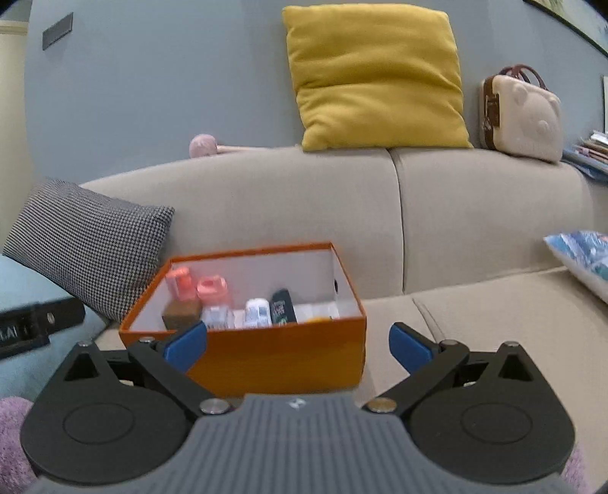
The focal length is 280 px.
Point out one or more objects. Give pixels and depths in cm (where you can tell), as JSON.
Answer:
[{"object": "white bottle", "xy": [256, 312], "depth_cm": 42.8}, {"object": "cream case", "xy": [520, 117], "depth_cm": 49.2}, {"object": "yellow pillow", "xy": [376, 76], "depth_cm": 50.1}, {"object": "dark tube", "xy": [283, 306], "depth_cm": 43.5}, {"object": "blue patterned cushion", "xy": [585, 258]}]

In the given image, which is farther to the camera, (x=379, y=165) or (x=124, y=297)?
(x=379, y=165)

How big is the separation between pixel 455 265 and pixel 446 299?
9.7 centimetres

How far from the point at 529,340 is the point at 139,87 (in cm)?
102.4

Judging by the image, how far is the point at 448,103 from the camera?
1.710 ft

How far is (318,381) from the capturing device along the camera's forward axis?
29.6 centimetres

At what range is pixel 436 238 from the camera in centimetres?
52.3

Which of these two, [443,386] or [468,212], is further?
[468,212]

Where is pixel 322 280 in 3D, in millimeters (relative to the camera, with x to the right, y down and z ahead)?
(24, 32, 456)

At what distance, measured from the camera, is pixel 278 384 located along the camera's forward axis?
0.954 ft

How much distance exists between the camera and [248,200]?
1.674 feet

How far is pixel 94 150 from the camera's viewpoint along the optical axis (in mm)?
617

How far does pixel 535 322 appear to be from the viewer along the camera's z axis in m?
0.371

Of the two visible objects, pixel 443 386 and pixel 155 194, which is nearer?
pixel 443 386

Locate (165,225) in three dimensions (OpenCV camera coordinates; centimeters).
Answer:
(-26.2, -6.5, 47.8)

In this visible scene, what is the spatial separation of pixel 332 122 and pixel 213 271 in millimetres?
359

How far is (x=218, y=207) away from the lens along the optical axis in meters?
0.508

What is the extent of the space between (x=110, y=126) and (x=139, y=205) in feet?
1.231
